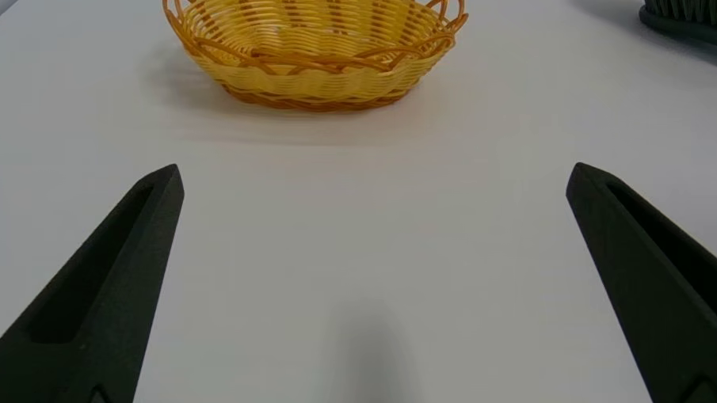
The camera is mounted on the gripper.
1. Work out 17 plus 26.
43
2. Between the surface at [622, 20] and the surface at [592, 361], what's closest to the camera?
Weighing the surface at [622, 20] against the surface at [592, 361] for camera distance, the nearer is the surface at [592, 361].
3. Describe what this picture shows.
Two dark gripper fingers reach over a white surface with a yellow woven basket at the top and part of a dark brush in the upper right corner.
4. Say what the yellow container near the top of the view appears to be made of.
Woven wicker or a similar material
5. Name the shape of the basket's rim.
Oval
6. Is the surface at [383, 297] or the basket at [314, 39] the nearer one?
Depth-wise, of the surface at [383, 297] and the basket at [314, 39], the nearer is the surface at [383, 297].
